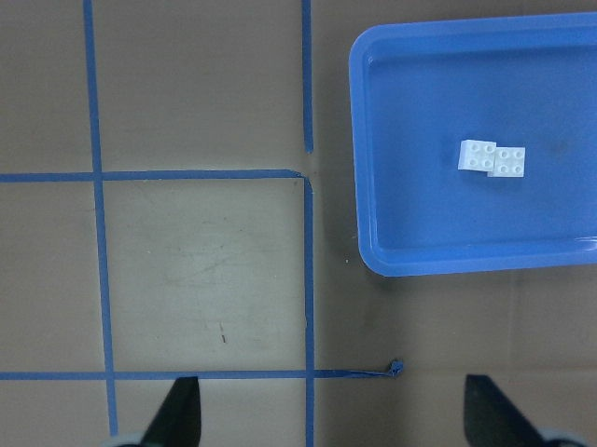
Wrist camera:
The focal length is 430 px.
Relative to my fingers, the tray at pixel x=510, y=81 is on my right.
Along where the gripper points, the separation between its tips and the block at pixel x=478, y=154 is 12.8 inches.
With respect to the fingers, the block at pixel x=478, y=154 is located on the right.
The tray at pixel x=510, y=81 lies ahead of the gripper tips, along the gripper axis, by 13.6 inches.
The TCP, moving up or down in the tool frame to center on the block at pixel x=478, y=154, needs to go 3.9 inches up.
